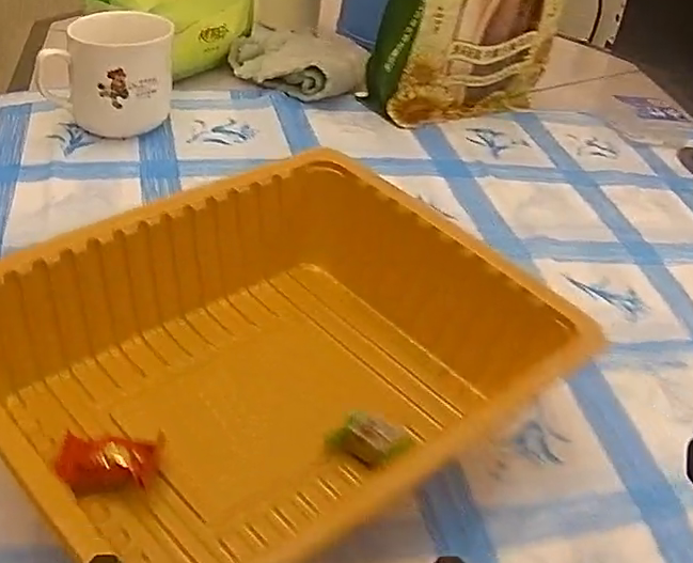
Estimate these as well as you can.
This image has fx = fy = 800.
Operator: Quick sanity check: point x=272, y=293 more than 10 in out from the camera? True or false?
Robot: true
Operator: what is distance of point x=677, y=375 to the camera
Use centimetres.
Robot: 47.9 cm
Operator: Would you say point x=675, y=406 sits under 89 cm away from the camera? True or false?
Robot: true
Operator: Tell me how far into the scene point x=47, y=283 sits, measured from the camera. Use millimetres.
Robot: 376 mm
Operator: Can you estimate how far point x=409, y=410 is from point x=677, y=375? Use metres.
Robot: 0.192 m
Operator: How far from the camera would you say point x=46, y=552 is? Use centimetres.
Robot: 31.1 cm
